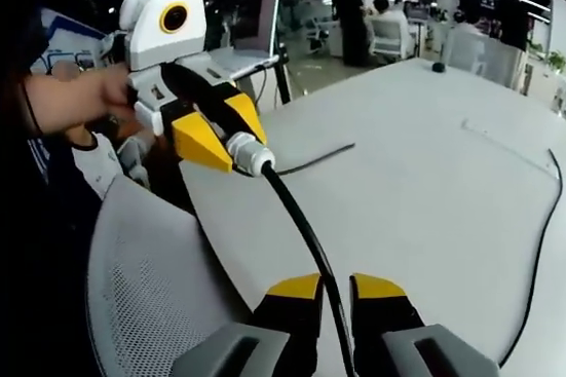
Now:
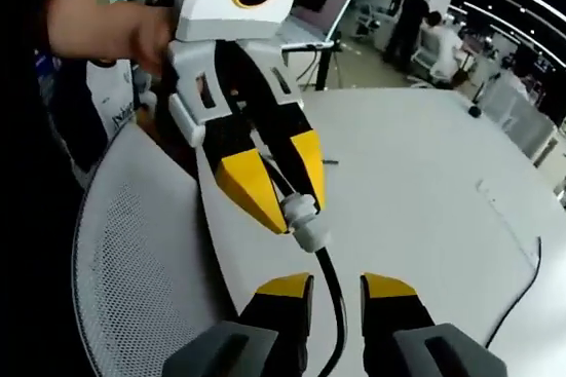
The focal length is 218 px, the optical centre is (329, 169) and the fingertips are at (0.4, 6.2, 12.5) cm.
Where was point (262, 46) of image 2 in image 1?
[195, 58]
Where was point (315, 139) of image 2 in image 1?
[247, 98]
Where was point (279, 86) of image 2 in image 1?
[212, 76]
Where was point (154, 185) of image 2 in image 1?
[152, 221]
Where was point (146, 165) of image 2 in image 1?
[141, 206]
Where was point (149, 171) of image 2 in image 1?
[145, 210]
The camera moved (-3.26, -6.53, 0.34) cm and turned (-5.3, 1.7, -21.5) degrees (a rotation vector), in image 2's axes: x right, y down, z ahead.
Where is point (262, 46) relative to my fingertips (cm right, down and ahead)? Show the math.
Match in image 1: (195, 58)
Lens distortion: too large to triangulate
Estimated depth ≈ 13.7 cm
Right of the camera ≈ -5.0 cm
Down from the camera ≈ -9.1 cm
Offset = (right, down, depth) - fingertips = (-5.0, -9.1, 13.7) - (0.4, 6.2, 12.5) = (-5.4, -15.3, 1.2) cm
Between the fingers? no
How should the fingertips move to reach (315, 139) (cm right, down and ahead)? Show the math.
Match in image 1: (247, 98)
Lens distortion: too large to triangulate
Estimated depth ≈ 13.3 cm
Right of the camera = (x - centre x) · depth / focal length = (315 - 329) · 13.3 / 218 = -0.9 cm
Down from the camera = (y - centre y) · depth / focal length = (139 - 169) · 13.3 / 218 = -1.8 cm
Offset = (right, down, depth) - fingertips = (-0.9, -1.8, 13.3) - (0.4, 6.2, 12.5) = (-1.3, -8.0, 0.8) cm
Between the fingers? no
